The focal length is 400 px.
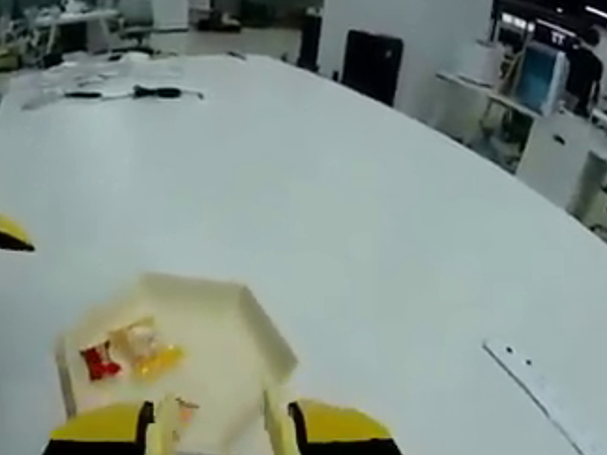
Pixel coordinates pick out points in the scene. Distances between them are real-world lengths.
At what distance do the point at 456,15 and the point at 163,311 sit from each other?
305.6 cm

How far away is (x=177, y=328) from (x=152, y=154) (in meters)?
0.449

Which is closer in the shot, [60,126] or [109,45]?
[60,126]

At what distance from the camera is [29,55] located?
400.3 centimetres

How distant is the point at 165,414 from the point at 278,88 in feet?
4.223

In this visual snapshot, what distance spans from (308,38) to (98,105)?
113.65 inches

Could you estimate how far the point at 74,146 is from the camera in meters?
0.710

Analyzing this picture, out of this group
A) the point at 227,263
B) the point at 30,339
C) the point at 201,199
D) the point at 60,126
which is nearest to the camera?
the point at 30,339

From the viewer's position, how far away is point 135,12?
4.969 m

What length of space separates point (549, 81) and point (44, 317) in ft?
8.032

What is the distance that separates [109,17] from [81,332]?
558.3 cm

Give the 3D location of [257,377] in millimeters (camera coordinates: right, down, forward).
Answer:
(-40, 143, 356)

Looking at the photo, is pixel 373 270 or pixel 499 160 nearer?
pixel 373 270

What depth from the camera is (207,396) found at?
1.077 feet

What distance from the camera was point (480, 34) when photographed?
2.806 meters

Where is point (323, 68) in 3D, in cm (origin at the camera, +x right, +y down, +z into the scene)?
(20.8, -135.5, 321.1)

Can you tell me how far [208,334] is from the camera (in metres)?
0.390

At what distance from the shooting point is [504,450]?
1.068 feet

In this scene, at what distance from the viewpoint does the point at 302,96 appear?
1224mm

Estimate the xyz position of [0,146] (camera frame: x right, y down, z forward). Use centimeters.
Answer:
(-65.7, -18.5, 67.4)

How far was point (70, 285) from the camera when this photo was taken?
406 millimetres

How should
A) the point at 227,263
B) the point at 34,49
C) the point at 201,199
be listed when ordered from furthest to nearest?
the point at 34,49
the point at 201,199
the point at 227,263

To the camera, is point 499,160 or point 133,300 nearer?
point 133,300
